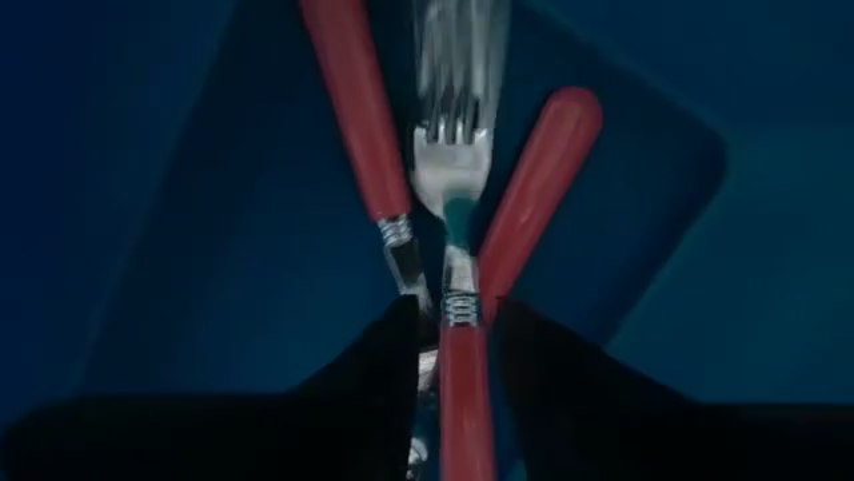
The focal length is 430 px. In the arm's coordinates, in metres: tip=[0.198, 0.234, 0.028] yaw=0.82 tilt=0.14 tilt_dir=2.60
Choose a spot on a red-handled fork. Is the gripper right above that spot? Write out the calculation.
Red-handled fork: pixel (454, 241)
Where the gripper would land: (465, 290)
Gap right in the picture ≈ -0.003 m
Gap up in the picture ≈ 0.015 m
Picture right, in the arm's axes = (cos(yaw), sin(yaw)) = (cos(0.82), sin(0.82)) = (0.682, 0.731)
Picture up, in the arm's axes = (-sin(yaw), cos(yaw)) = (-0.731, 0.682)
Move = gap right * picture right + gap up * picture up = -0.003 * (0.682, 0.731) + 0.015 * (-0.731, 0.682) = (-0.013, 0.008) m
New position = tip + move = (0.198, 0.234) + (-0.013, 0.008) = (0.185, 0.242) m
Length of the move = sqrt((-0.013)^2 + 0.008^2) = 0.015 m
Lined up (within 0.02 m)? 0.015 < 0.02, so yes
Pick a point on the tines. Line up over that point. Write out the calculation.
Tines: pixel (447, 148)
Where the gripper would land: (465, 290)
Gap right in the picture ≈ -0.006 m
Gap up in the picture ≈ 0.043 m
Picture right, in the arm's axes = (cos(yaw), sin(yaw)) = (cos(0.82), sin(0.82)) = (0.682, 0.731)
Picture up, in the arm's axes = (-sin(yaw), cos(yaw)) = (-0.731, 0.682)
Move = gap right * picture right + gap up * picture up = -0.006 * (0.682, 0.731) + 0.043 * (-0.731, 0.682) = (-0.036, 0.025) m
New position = tip + move = (0.198, 0.234) + (-0.036, 0.025) = (0.162, 0.259) m
Length of the move = sqrt((-0.036)^2 + 0.025^2) = 0.044 m
Lined up to begin with (within 0.02 m)? 0.044 >= 0.02, so no
